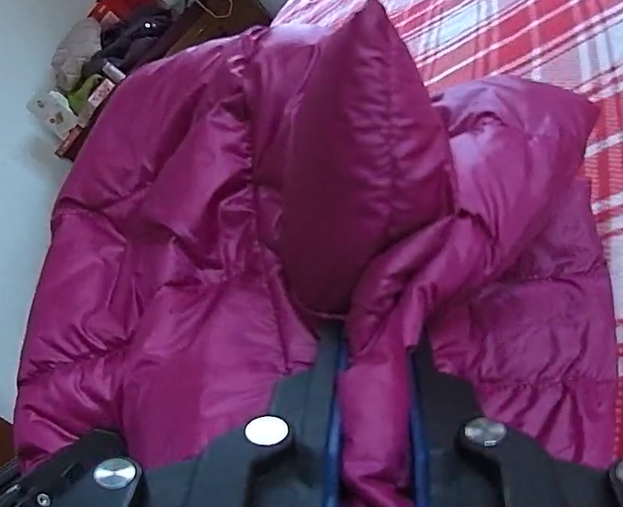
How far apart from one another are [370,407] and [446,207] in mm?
48

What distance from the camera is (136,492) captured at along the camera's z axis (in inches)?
2.73

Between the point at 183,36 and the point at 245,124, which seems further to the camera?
the point at 183,36

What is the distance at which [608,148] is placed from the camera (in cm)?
18.2

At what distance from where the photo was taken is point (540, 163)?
5.19 inches

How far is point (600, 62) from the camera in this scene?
8.55 inches

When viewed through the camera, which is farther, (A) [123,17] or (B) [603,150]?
(A) [123,17]

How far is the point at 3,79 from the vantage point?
6.801ft

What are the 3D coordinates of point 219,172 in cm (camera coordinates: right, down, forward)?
(-3.0, -2.6, 15.8)

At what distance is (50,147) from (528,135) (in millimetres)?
2573

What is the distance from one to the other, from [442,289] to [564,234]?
0.201ft

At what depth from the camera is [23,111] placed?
2.150 meters

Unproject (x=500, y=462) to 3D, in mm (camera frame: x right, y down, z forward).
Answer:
(28, 33, 68)

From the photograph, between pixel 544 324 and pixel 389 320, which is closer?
pixel 389 320

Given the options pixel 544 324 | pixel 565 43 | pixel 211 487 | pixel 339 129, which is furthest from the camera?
pixel 565 43

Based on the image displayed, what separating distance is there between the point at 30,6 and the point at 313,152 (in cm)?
291.8

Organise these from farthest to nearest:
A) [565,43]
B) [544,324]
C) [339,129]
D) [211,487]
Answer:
[565,43]
[544,324]
[339,129]
[211,487]

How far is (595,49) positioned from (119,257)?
0.260 m

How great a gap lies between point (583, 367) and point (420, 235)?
6.4 cm

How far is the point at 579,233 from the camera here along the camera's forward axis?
0.142 m

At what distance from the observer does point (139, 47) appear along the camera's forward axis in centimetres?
210.4

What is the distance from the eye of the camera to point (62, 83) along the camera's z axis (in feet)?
7.006

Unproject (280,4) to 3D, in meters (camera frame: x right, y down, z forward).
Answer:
(-0.190, -1.321, 2.421)
